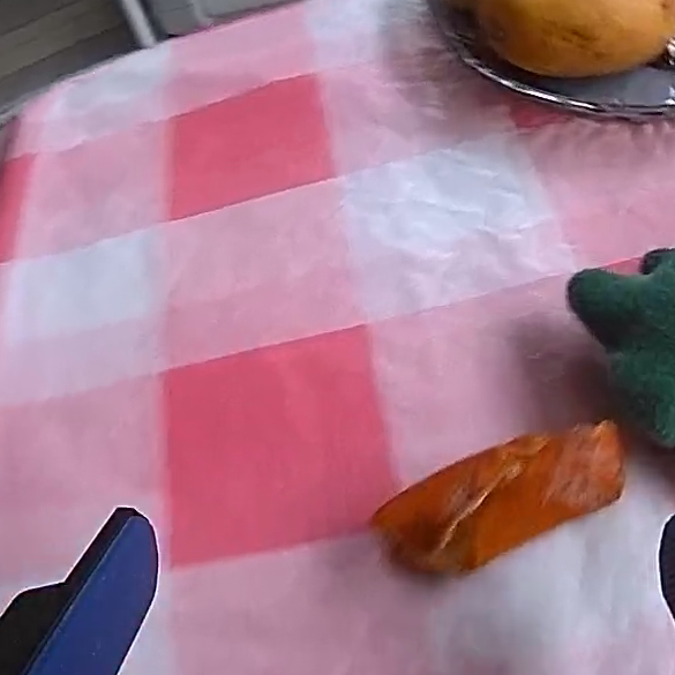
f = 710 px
est. length of the orange wrapper (meters)	0.052
nearer of the bench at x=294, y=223 and the orange wrapper	orange wrapper
